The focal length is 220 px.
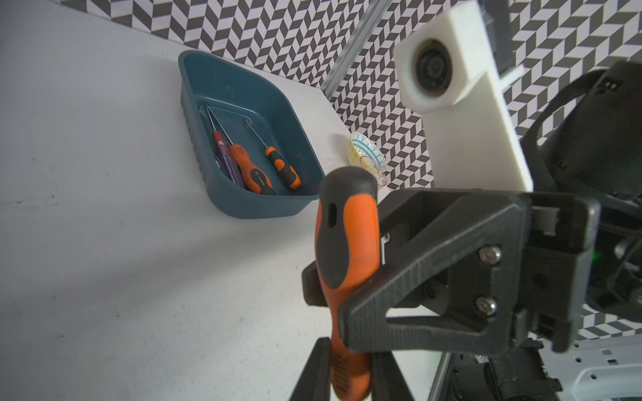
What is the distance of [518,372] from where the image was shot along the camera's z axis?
297 millimetres

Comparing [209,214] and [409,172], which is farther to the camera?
[409,172]

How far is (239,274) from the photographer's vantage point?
0.850ft

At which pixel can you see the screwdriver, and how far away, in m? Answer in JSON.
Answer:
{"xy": [347, 243], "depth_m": 0.088}

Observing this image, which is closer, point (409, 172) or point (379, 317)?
point (379, 317)

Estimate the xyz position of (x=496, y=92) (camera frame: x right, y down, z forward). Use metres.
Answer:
(0.073, -0.050, 0.102)

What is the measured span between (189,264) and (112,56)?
29.5 cm

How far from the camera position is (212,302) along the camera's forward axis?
22.8 cm

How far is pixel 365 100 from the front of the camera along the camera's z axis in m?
0.706

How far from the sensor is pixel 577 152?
137mm

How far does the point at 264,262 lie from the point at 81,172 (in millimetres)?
194

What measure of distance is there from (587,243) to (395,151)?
0.612m

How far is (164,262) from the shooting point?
0.219 meters

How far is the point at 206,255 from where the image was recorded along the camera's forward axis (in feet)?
0.811

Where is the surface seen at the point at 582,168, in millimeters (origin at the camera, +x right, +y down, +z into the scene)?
(151, -24, 137)

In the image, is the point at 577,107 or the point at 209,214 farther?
the point at 209,214

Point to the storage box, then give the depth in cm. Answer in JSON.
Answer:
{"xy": [264, 208], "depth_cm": 29.5}

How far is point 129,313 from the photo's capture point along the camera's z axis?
186mm

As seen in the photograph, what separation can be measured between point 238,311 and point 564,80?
0.710 metres
